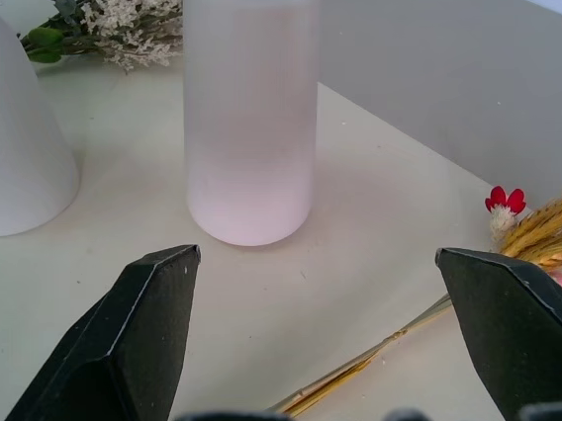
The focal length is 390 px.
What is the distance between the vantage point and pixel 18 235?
0.784 ft

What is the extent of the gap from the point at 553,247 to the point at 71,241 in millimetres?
289

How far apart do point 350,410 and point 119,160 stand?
22.6 centimetres

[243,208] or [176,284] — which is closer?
[176,284]

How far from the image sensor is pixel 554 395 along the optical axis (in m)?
0.062

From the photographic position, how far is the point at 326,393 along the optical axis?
0.192m

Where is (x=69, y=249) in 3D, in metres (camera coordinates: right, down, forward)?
(-0.128, 0.024, 0.237)

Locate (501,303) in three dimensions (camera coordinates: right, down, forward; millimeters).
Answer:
(43, 18, 75)

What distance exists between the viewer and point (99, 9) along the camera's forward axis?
0.323 meters

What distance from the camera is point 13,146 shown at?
198 millimetres

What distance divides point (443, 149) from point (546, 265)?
15.1 cm

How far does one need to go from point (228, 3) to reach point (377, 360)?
7.23 inches

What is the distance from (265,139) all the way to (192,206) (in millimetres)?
68

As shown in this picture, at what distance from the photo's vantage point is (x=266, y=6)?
0.148 meters

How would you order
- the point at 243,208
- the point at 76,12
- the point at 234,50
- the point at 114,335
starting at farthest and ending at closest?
the point at 76,12, the point at 243,208, the point at 234,50, the point at 114,335

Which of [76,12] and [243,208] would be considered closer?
[243,208]

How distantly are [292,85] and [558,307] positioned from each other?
5.38 inches

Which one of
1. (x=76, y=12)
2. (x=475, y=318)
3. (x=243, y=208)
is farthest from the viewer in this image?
(x=76, y=12)

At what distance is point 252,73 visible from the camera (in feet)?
0.530

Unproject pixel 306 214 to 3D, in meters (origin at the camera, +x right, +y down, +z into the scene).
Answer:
(0.016, 0.003, 0.244)

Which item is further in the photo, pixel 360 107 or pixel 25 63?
pixel 360 107

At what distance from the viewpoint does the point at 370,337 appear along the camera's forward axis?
215mm

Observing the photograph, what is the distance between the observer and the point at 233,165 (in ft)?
0.620
